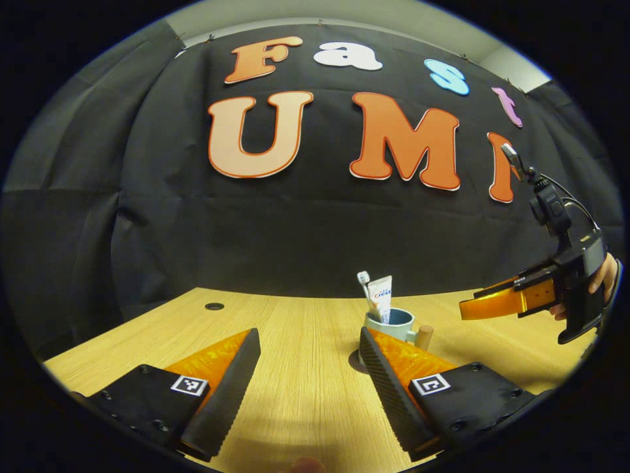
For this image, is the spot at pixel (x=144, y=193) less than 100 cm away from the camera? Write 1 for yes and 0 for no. 1
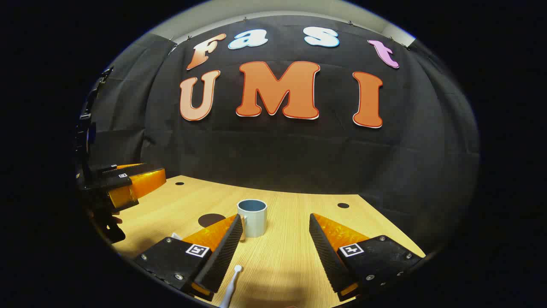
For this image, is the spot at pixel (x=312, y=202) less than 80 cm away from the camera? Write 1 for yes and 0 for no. 1
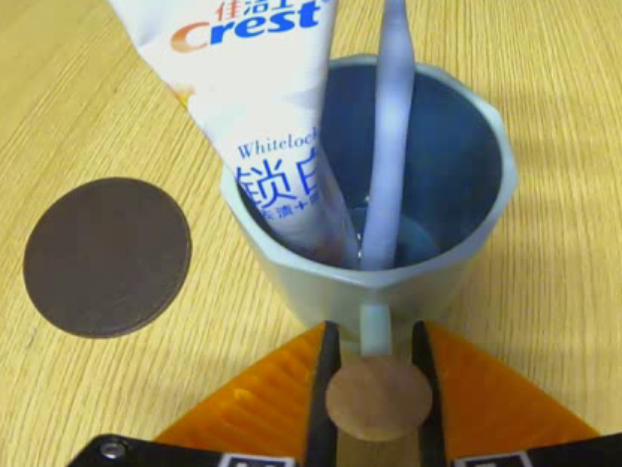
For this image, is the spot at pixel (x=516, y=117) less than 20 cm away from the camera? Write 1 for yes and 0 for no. 0
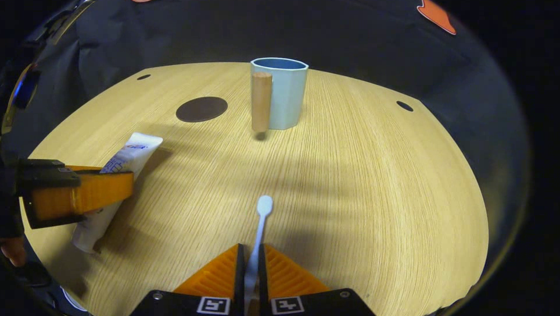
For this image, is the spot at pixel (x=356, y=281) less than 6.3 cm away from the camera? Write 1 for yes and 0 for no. 0
